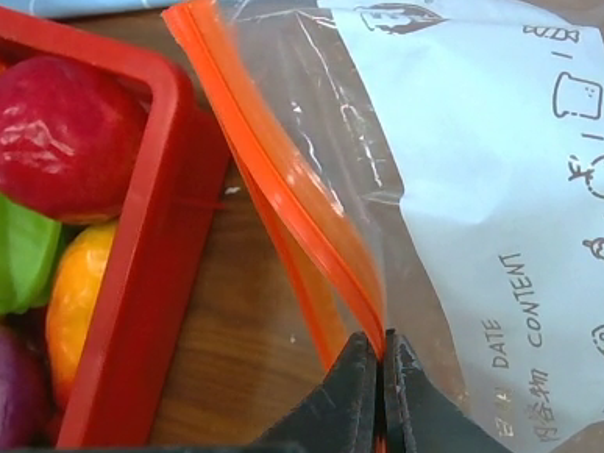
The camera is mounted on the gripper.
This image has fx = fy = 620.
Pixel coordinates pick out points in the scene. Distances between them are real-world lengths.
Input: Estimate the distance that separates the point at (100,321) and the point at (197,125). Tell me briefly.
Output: roughly 97 millimetres
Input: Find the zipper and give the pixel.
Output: (272,183)
